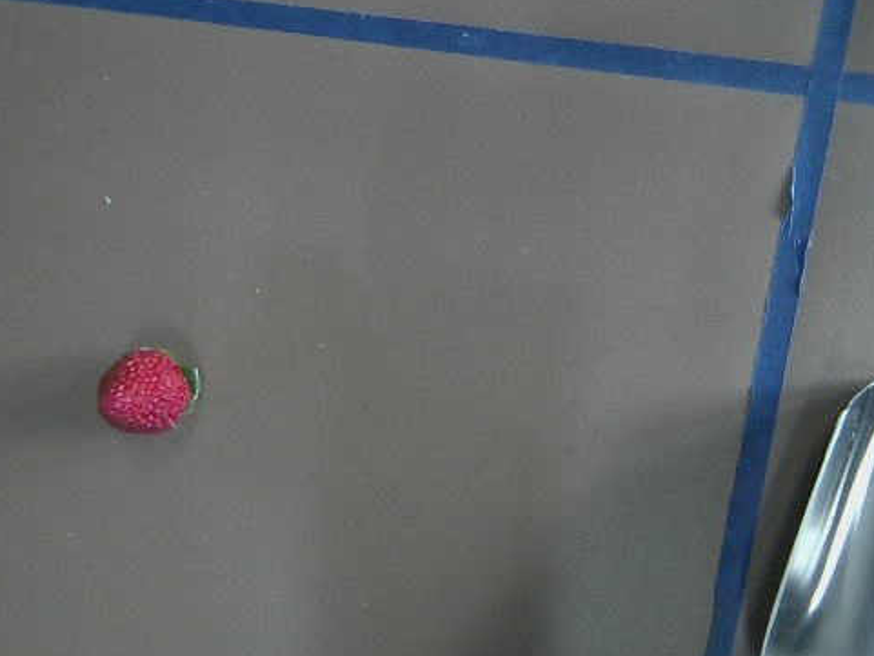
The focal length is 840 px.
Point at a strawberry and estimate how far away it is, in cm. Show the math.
Position in the image: (148, 389)
Edges: (106, 373), (184, 412)
Size in the image = √((184 − 106)² + (412 − 373)²) = 87 px
Actual size ≈ 3.0 cm
Depth = focal length × actual size / size in the image = 840 × 3.0 / 87 = 29.0 cm
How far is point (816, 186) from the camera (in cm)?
28.2
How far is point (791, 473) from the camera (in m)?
0.287
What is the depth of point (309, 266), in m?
0.311
